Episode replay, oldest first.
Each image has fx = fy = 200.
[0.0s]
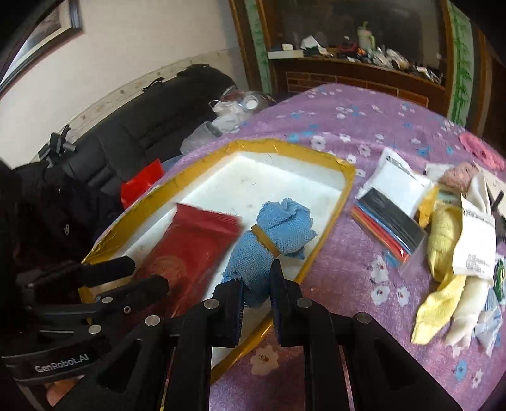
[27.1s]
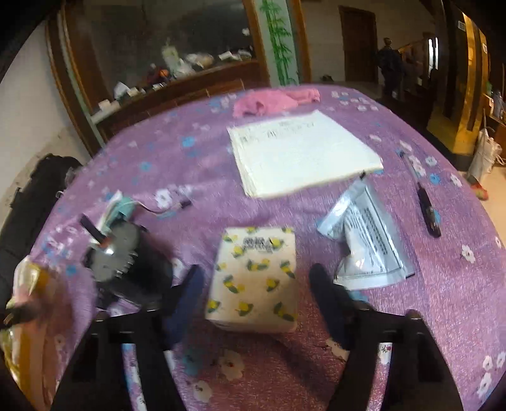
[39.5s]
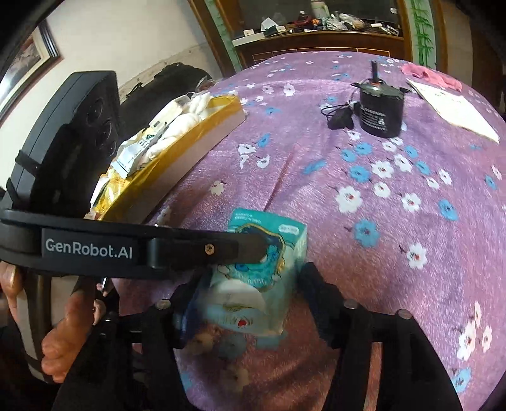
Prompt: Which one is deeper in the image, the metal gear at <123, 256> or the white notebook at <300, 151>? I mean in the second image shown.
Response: I think the white notebook.

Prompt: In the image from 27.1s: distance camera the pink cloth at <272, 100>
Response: That's 13.4 in.

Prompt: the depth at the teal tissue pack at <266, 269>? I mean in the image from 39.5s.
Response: 3.8 in.

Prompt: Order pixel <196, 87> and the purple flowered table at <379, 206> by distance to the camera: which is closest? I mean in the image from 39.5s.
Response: The purple flowered table at <379, 206> sits closer.

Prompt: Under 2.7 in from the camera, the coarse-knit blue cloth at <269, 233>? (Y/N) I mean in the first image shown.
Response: N

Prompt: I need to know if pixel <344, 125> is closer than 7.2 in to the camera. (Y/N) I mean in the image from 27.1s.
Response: N

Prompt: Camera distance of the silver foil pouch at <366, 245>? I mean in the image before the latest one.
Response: It's 4.4 in away.

